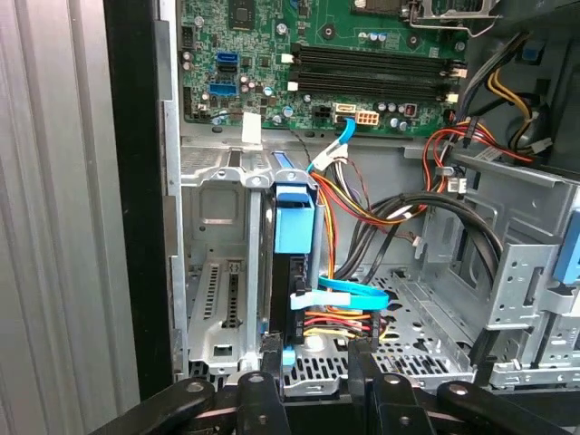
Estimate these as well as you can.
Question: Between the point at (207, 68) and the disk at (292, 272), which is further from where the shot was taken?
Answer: point at (207, 68)

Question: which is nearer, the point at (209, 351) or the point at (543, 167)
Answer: point at (209, 351)

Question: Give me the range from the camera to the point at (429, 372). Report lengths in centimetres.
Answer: 25.0

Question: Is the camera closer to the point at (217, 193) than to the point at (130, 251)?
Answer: No.

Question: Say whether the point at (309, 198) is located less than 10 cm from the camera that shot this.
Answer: No.

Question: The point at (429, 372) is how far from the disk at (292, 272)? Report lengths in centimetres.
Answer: 12.8

